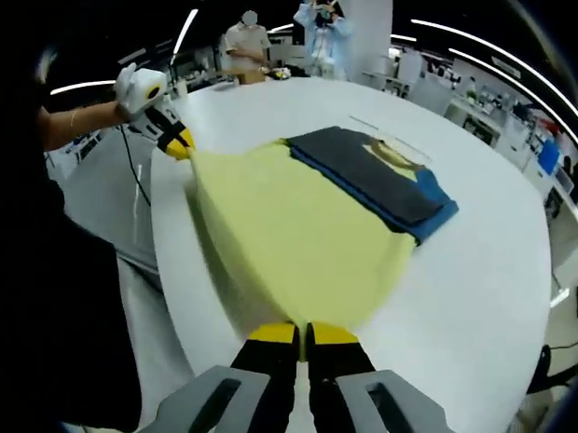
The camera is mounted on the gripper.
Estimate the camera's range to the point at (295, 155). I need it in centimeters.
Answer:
35 cm
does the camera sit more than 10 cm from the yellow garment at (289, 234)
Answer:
Yep
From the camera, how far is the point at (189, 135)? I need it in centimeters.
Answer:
29 cm
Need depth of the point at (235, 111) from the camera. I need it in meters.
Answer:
0.64 m
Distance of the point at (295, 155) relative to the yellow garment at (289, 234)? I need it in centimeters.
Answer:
19 cm
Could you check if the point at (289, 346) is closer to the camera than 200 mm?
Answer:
Yep
